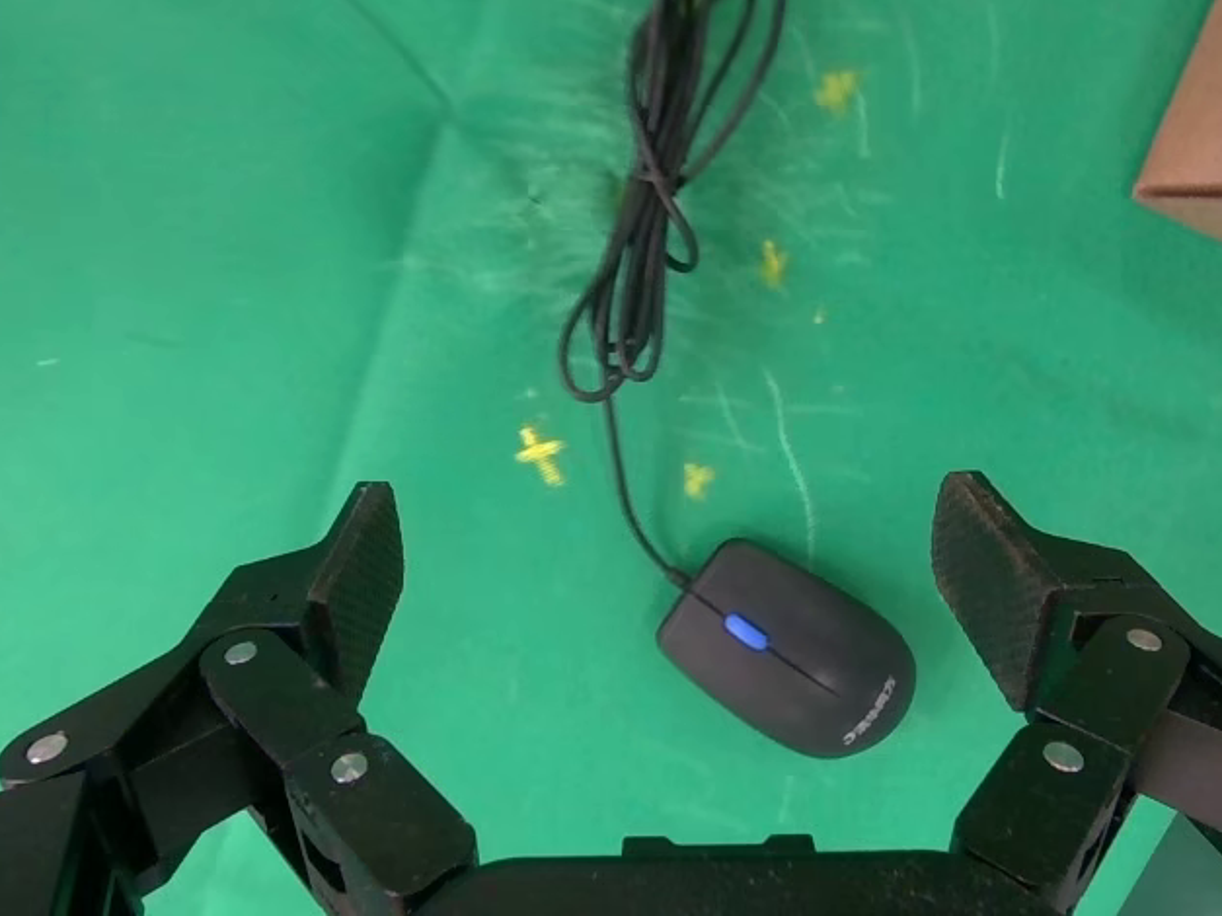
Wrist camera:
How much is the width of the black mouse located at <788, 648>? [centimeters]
The black mouse located at <788, 648>: about 5.8 centimeters.

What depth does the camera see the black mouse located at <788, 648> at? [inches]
Approximately 11.8 inches.

